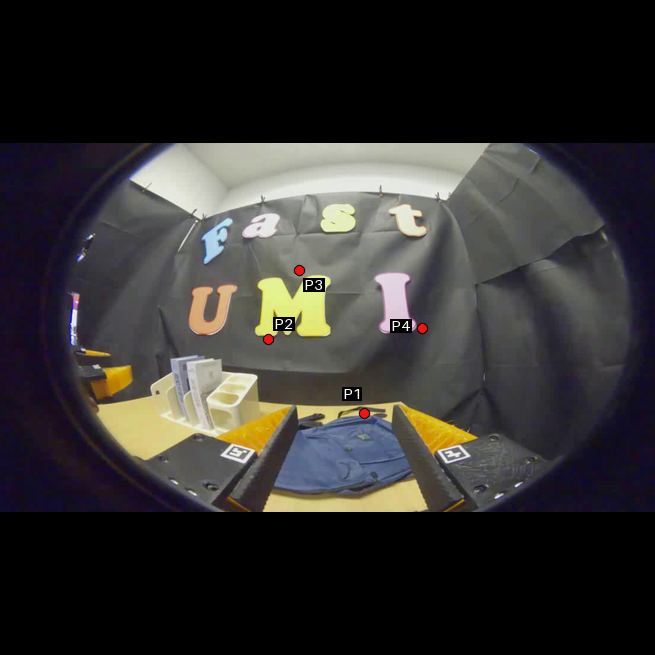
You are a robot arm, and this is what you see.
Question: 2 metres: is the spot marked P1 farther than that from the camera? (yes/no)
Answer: No.

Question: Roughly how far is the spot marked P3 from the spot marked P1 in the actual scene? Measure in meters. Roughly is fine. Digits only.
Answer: 0.79

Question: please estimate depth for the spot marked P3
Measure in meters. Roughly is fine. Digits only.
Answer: 0.90

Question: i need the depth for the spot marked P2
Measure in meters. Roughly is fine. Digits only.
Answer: 0.87

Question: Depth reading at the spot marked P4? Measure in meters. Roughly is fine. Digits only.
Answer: 0.76

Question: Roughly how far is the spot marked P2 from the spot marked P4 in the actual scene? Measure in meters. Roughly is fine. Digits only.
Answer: 0.69

